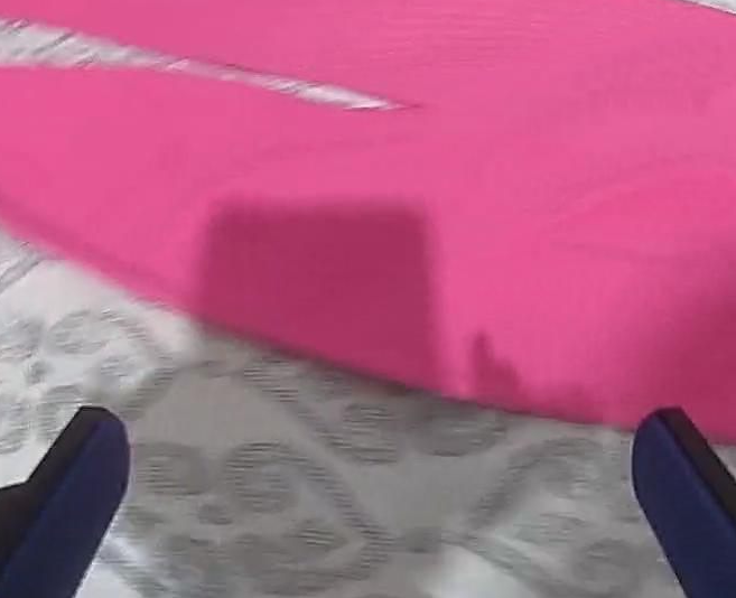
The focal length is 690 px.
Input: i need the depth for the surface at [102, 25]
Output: Around 0.399 m.
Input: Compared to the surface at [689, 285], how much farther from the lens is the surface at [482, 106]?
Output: Around 0.066 m.
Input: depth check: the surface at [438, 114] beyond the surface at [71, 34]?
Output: No.
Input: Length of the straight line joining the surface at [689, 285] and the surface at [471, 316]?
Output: Around 0.098 m.
